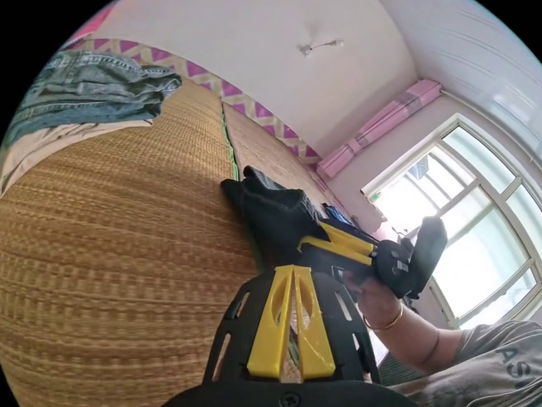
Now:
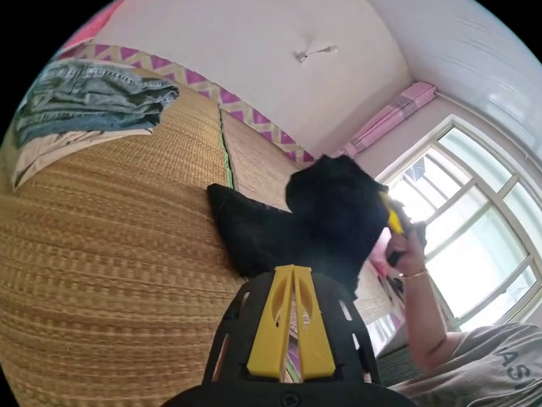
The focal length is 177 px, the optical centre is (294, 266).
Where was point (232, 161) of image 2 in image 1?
[237, 155]
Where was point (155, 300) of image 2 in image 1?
[163, 321]
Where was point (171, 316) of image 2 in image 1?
[183, 339]
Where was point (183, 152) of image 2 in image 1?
[186, 145]
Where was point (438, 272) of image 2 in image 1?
[440, 272]
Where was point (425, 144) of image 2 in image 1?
[430, 142]
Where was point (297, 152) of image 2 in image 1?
[299, 147]
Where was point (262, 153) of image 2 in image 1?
[266, 148]
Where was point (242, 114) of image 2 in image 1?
[244, 107]
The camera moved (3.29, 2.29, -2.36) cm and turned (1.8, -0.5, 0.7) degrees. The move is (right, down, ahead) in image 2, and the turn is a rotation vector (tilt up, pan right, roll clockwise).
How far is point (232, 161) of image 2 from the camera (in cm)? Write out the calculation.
Match in image 1: (237, 155)
Lens distortion: too large to triangulate
Estimated depth ≈ 60.1 cm
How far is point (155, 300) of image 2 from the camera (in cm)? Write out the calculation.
Match in image 1: (163, 321)
Lens distortion: too large to triangulate
Estimated depth ≈ 17.1 cm
